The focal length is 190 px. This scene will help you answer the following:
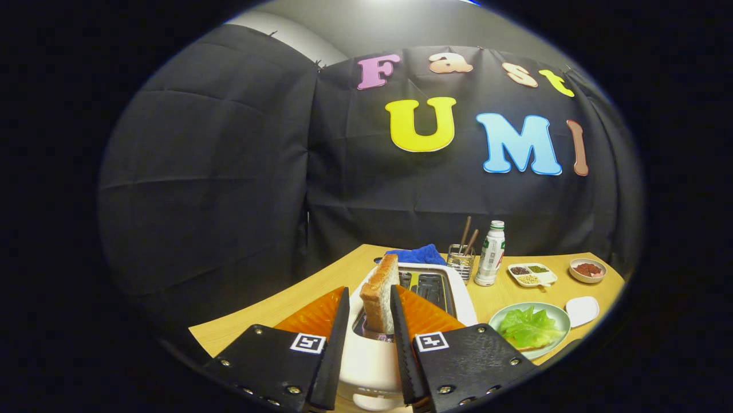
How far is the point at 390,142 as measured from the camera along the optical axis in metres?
0.752

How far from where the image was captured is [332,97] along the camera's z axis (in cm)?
84.5

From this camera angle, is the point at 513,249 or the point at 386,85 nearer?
the point at 513,249

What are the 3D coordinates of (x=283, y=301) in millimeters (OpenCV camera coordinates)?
(-212, 237, 361)

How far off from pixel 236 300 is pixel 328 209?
68.9 centimetres

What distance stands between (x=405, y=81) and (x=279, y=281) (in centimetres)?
129.8

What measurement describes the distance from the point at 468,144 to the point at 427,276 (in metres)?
0.644

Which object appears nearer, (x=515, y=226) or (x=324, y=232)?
(x=515, y=226)

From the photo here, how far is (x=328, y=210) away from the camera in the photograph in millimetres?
921

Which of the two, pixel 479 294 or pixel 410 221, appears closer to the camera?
pixel 479 294

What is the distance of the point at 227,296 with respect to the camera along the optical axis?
0.530m

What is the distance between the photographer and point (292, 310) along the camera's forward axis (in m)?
0.332

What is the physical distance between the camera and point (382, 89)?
2.405ft

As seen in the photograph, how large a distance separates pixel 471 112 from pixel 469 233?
1.886 feet

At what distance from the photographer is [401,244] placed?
788 mm

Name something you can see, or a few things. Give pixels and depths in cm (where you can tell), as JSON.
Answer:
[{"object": "glossy white plastic toaster", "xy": [458, 304], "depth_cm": 14.7}, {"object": "wooden table", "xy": [275, 312], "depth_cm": 31.1}, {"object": "pale green round plate", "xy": [559, 315]}]

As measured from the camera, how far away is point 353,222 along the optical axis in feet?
2.861

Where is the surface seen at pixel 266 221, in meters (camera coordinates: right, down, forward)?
(-0.480, 0.040, 0.747)
